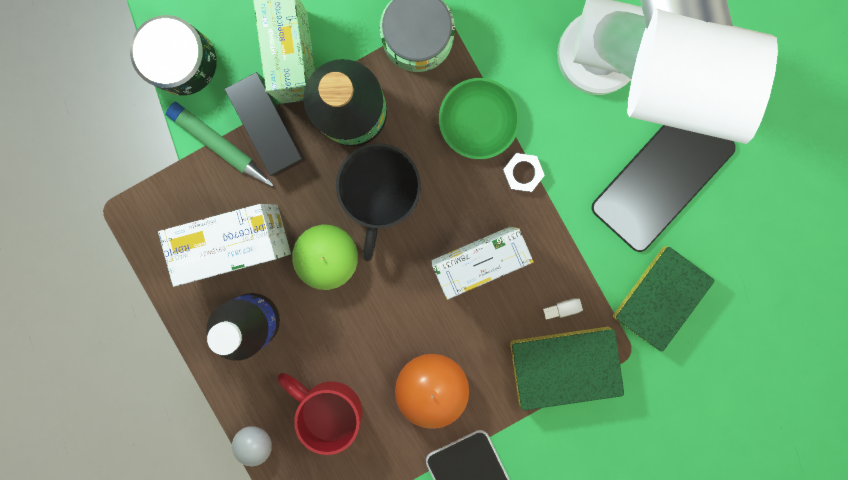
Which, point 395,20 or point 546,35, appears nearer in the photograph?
point 395,20

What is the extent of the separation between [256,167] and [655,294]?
1.480ft

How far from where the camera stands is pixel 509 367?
5.273 ft

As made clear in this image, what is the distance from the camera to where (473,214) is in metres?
1.604

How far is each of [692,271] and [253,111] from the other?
49.8 cm

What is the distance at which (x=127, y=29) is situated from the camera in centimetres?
231.4

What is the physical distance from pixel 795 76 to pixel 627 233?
251 millimetres

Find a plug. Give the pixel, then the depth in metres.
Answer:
(563, 308), 1.592 metres

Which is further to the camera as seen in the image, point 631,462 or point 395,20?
point 631,462

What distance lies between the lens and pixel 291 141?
5.082ft

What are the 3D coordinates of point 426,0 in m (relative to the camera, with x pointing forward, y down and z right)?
(1.501, -0.245, 0.003)

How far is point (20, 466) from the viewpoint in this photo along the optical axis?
7.640ft

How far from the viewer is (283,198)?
160.4cm

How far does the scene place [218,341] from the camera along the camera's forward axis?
1375 mm

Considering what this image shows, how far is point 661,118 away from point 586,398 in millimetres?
728

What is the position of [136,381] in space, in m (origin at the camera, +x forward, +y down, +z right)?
(2.326, 0.224, -0.455)

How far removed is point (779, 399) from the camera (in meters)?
1.608

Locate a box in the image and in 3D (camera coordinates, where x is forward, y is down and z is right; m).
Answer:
(481, 261), at (1.442, 0.021, 0.056)
